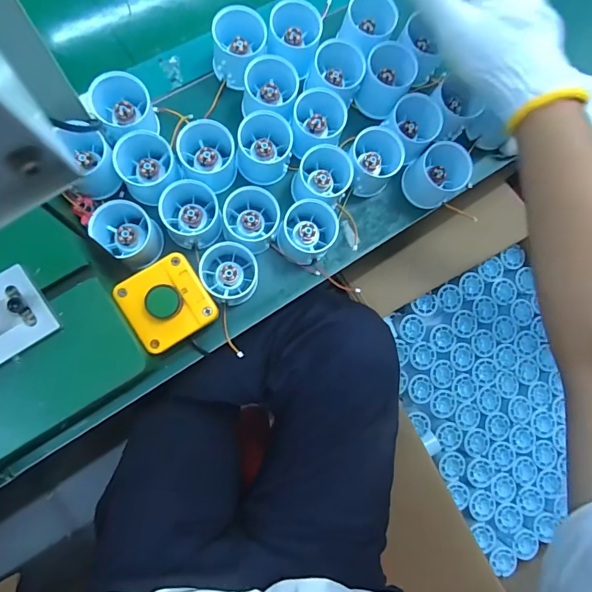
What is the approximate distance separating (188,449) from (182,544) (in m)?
0.109

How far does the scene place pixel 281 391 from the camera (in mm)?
453

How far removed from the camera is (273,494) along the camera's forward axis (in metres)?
0.485

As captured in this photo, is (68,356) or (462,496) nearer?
(68,356)

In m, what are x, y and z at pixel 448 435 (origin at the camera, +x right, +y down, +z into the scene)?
(0.307, 0.281, 0.812)

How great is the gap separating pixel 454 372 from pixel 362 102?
58.6 cm

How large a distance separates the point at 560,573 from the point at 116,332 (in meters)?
0.350

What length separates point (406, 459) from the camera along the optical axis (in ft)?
2.197

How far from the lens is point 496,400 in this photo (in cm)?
83.2

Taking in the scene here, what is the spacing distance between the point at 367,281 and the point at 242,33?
0.466 m

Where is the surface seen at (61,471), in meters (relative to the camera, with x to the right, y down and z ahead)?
(-0.601, 0.450, 1.035)

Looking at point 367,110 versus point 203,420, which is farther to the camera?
point 203,420

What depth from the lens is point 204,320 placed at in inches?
13.58

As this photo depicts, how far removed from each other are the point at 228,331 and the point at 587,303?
305 millimetres

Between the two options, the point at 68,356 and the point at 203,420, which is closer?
the point at 68,356

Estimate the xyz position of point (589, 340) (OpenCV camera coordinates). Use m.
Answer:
(0.221, 0.033, 0.304)

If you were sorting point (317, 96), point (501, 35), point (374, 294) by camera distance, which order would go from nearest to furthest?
point (501, 35)
point (317, 96)
point (374, 294)

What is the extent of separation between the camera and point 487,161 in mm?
469

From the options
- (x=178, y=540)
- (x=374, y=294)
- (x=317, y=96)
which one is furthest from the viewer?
(x=374, y=294)

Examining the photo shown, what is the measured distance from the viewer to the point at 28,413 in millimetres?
316

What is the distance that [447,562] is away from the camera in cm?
61.0

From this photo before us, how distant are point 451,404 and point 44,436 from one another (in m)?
0.706

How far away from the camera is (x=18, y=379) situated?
1.029 feet
